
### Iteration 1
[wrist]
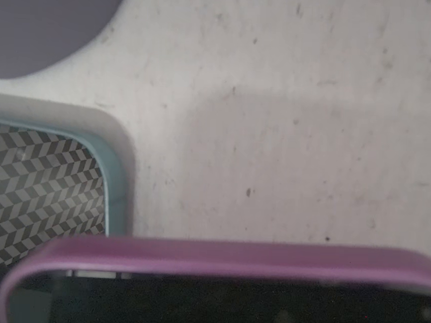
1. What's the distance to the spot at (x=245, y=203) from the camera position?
89mm

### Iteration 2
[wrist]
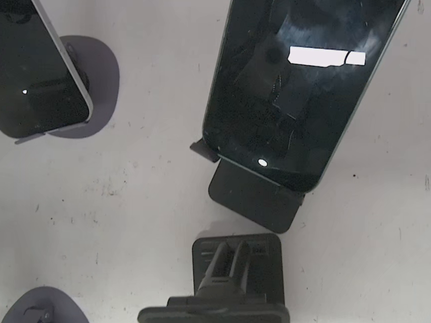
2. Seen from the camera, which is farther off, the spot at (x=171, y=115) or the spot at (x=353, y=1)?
The spot at (x=171, y=115)
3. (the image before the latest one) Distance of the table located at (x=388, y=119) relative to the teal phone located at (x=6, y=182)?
107mm
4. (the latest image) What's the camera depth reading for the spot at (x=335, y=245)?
255mm
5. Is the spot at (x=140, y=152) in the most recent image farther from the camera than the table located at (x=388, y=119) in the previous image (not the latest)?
Yep
